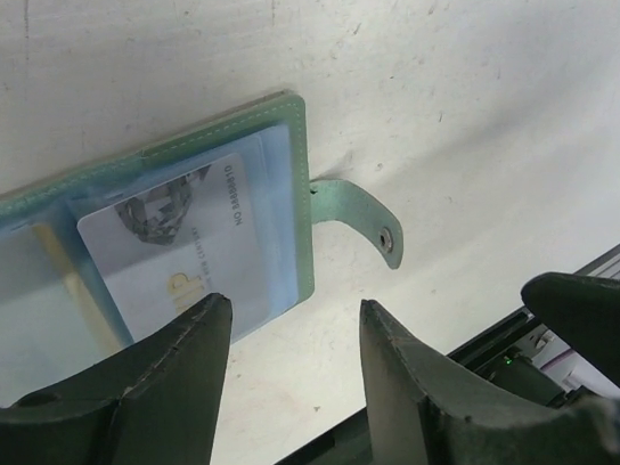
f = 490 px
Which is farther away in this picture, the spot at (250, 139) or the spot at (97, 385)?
The spot at (250, 139).
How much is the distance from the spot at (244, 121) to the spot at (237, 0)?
About 3.6 cm.
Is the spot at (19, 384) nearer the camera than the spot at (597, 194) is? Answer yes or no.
Yes.
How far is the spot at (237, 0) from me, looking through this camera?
About 14.5 cm.
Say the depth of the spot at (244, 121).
About 16.4 cm.
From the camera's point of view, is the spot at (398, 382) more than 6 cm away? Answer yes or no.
Yes.
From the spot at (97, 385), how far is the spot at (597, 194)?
About 42.7 cm.
